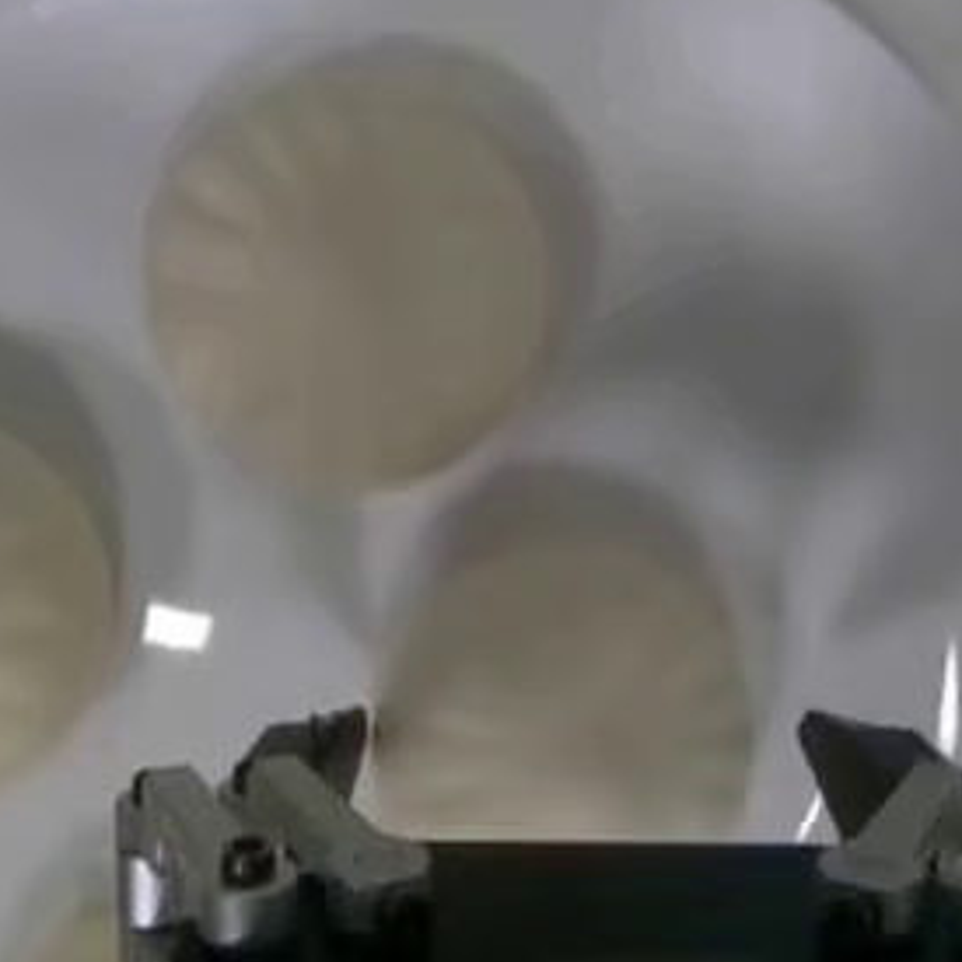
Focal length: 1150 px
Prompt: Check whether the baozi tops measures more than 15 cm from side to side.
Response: No

